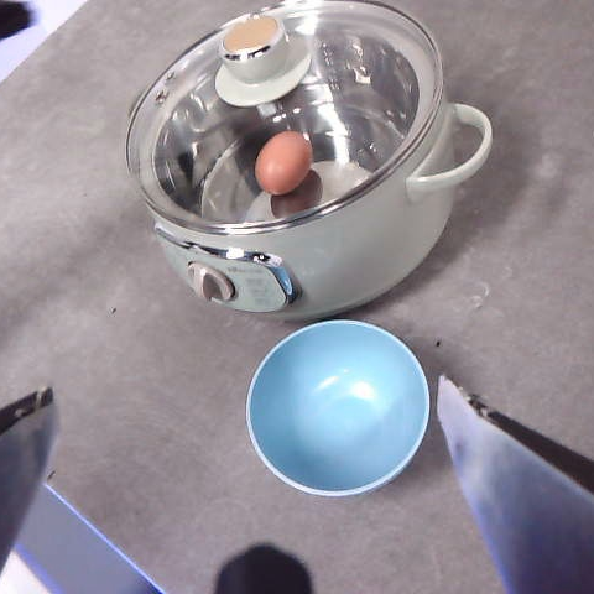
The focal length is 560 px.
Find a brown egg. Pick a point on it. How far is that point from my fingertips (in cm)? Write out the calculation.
Where the fingertips would meet: pixel (254, 402), depth ~ 13.4 cm
Brown egg: pixel (285, 157), depth ~ 45.1 cm
Ahead = object depth - fingertip depth = 45.1 - 13.4 = 31.7 cm
Right of the fingertips ~ 2.5 cm
Down from the fingertips ~ -13.7 cm
Total distance = sqrt(ahead**2 + right**2 + down**2) = sqrt(31.7**2 + 2.5**2 + (-13.7)**2) = 34.6 cm
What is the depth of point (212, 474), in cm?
42.1
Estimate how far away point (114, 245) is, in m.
0.587
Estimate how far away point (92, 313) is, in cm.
54.6
